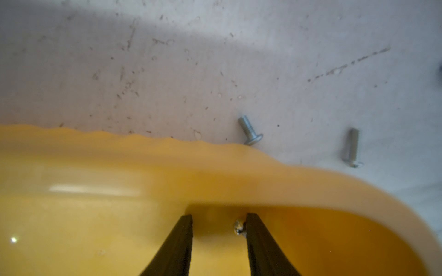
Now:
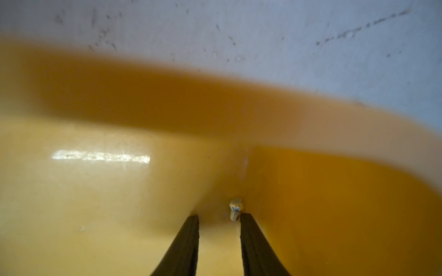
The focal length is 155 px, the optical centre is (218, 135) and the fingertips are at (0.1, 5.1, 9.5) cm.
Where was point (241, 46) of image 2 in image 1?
[242, 87]
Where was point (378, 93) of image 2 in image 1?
[370, 119]
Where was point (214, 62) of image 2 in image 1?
[219, 101]
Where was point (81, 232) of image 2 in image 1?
[102, 255]
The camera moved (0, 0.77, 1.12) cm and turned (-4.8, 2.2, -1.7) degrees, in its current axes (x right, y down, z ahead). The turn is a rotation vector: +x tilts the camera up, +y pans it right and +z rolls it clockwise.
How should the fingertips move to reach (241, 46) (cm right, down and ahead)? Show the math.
Match in image 1: (242, 87)
Lens distortion: small
Corrected for the turn = (242, 87) rotated by (4.8, -2.2, 1.7) degrees = (238, 73)
Shift in y = 73 − 46 = 27 px
Pixels from centre = 73 − 135 = -62 px
Depth = (focal length × move down − pixels from centre × move ahead) / shift = (155 × 0.77 − (-62) × 1.12) / 27 = (119.35 − (-69.44)) / 27 = 188.79 / 27 = 7.0 cm
Right of the camera ≈ 1.0 cm
Down from the camera ≈ -3.8 cm
From the fingertips = (right, down, depth) − fingertips = (1.0, -3.8, 7.0) − (0.1, 5.1, 9.5) = (0.9, -8.9, -2.5) cm
Is that point where the fingertips would close? no
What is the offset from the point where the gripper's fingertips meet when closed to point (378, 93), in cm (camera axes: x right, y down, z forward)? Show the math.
Match in image 1: (370, 119)
Lens distortion: small, but non-square pixels can throw off triangulation
Estimated depth ≈ 9.4 cm
Right of the camera = (x − centre x) × depth / focal length = (378 − 218) × 9.4 / 155 = 9.7 cm
Down from the camera = (y − centre y) × depth / focal length = (93 − 135) × 9.4 / 155 = -2.5 cm
From the fingertips = (right, down, depth) − fingertips = (9.7, -2.5, 9.4) − (0.1, 5.1, 9.5) = (9.6, -7.6, -0.1) cm
Is that point where the fingertips would close? no
